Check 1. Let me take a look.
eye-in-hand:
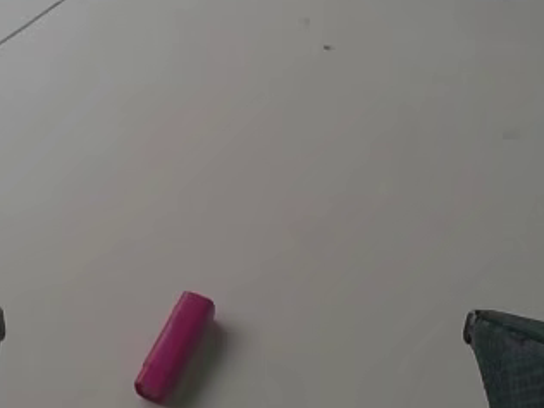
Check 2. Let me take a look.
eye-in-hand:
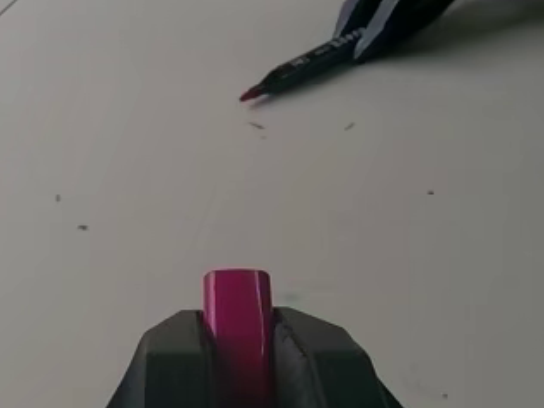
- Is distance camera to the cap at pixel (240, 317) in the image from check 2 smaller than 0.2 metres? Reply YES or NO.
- YES
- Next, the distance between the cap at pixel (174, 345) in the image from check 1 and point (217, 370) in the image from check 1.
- 0.014 metres
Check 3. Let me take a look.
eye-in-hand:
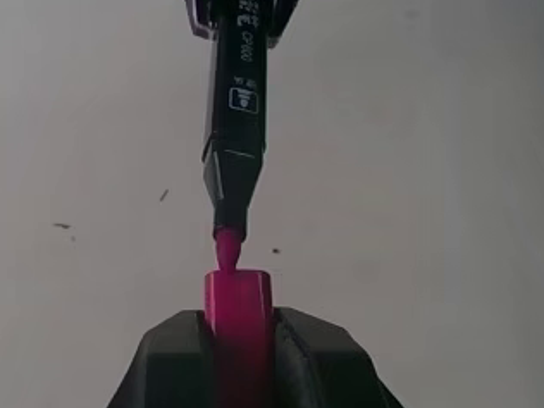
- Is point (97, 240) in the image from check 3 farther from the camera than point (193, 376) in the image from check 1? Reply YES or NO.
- YES
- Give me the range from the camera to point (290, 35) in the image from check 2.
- 0.339 metres
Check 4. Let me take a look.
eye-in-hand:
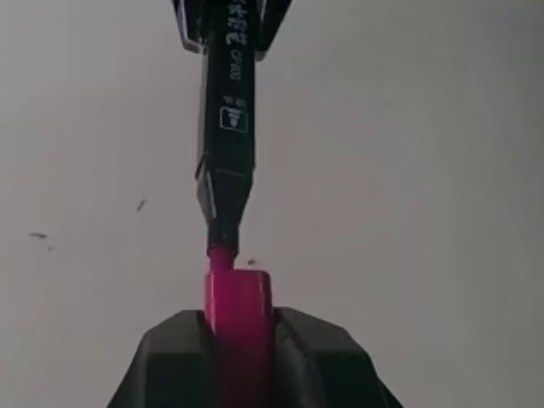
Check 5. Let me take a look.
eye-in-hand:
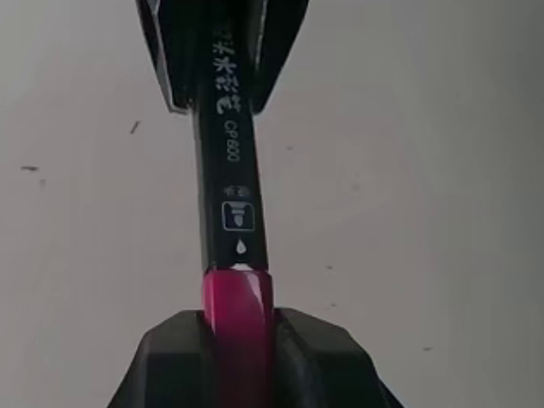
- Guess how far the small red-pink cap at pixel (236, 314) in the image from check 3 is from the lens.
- 0.094 metres
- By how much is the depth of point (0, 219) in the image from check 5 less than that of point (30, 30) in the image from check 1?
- 0.098 metres
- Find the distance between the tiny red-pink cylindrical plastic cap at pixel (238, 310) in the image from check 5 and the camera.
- 0.092 metres
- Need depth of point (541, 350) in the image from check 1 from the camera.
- 0.088 metres
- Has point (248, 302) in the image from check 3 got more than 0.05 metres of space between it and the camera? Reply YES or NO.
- YES
